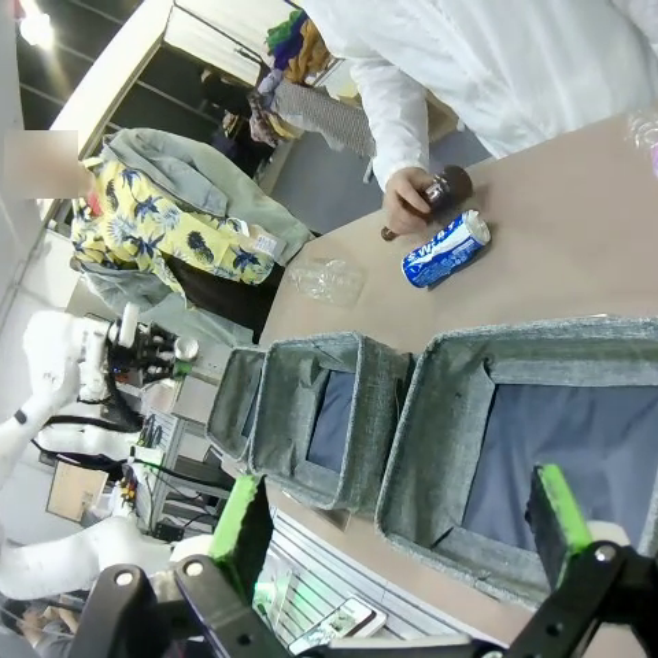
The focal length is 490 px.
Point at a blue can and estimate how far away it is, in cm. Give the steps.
Location: (431, 263)
Edge pixels: (435, 235), (459, 267)
Apparent size = √((459 − 435)² + (267 − 235)²) = 40 px
Physical size ≈ 5.3 cm
Depth = focal length × physical size ÷ apparent size = 490 × 5.3 ÷ 40 = 64.9 cm
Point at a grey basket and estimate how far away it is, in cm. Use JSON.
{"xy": [591, 355], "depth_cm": 42.4}
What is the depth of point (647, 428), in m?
0.365
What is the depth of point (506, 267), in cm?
59.5
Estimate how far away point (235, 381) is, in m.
1.103
